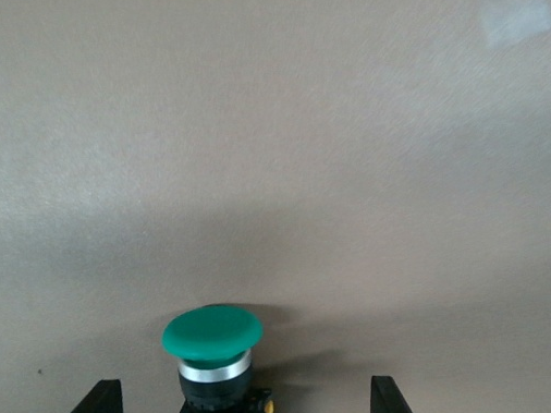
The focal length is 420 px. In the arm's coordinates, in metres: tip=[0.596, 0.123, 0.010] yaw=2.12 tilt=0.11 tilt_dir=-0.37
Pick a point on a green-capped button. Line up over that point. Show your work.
Green-capped button: pixel (213, 381)
Going straight down, the gripper lands at: (250, 382)
Offset right in the picture ≈ -0.014 m
Offset up in the picture ≈ 0.005 m
Picture right, in the arm's axes = (cos(yaw), sin(yaw)) = (cos(2.12), sin(2.12)) = (-0.522, 0.853)
Picture up, in the arm's axes = (-sin(yaw), cos(yaw)) = (-0.853, -0.522)
Move = offset right · picture right + offset up · picture up = -0.014 · (-0.522, 0.853) + 0.005 · (-0.853, -0.522) = (0.003, -0.015) m
New position = tip + move = (0.596, 0.123) + (0.003, -0.015) = (0.599, 0.108) m
Length of the move = √(0.003² + (-0.015)²) = 0.015 m
Lined up before the move (within 0.02 m)? 0.015 < 0.02, so yes
